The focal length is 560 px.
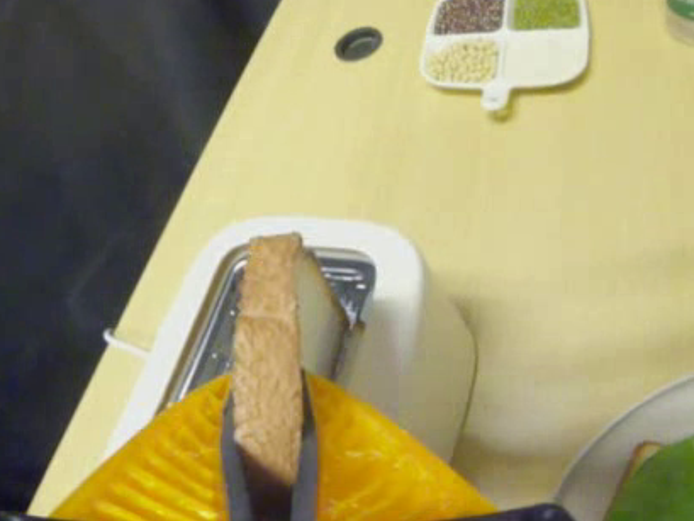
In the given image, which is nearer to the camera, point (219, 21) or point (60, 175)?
point (60, 175)

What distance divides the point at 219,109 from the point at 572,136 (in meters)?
0.584

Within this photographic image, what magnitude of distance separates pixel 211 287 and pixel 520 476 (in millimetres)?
229

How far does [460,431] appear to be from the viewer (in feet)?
1.123

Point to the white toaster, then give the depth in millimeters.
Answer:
(409, 330), 218 millimeters

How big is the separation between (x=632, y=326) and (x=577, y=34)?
12.03 inches

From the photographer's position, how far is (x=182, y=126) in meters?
0.803

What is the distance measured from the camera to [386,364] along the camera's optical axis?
0.697 ft

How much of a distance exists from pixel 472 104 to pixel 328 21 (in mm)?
277

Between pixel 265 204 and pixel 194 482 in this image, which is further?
pixel 265 204

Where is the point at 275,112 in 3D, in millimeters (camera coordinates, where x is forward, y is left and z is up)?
(576, 76, 181)

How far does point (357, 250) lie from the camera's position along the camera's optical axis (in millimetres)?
242

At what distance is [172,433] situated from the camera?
0.114 m

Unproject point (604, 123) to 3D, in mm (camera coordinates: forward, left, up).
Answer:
(412, -216, 119)

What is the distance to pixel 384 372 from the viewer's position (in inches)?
8.31

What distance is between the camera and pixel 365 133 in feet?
1.672

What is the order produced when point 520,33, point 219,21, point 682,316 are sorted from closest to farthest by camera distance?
point 682,316
point 520,33
point 219,21

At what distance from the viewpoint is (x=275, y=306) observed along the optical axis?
0.443 feet

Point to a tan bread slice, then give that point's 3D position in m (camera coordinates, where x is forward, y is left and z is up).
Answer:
(267, 350), at (0.125, 0.018, -0.024)
